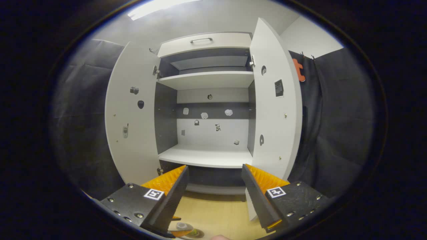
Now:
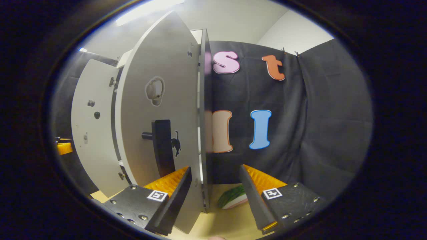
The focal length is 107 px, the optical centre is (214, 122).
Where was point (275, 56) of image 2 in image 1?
[297, 60]
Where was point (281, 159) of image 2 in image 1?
[301, 151]
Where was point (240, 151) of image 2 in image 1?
hidden
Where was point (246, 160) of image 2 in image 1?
hidden
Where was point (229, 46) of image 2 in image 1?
hidden
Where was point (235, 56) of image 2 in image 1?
hidden
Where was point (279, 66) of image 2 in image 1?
[300, 68]
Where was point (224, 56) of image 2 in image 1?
hidden
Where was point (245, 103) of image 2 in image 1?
hidden
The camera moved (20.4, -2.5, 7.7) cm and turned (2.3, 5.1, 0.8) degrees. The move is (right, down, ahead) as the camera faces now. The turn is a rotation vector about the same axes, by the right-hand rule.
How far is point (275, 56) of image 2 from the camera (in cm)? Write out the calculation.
In image 1: (297, 60)
Lens distortion: too large to triangulate
Depth by eye ≈ 63.1 cm
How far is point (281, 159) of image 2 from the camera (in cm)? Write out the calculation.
In image 1: (301, 151)
Lens distortion: too large to triangulate
Depth by eye ≈ 71.0 cm
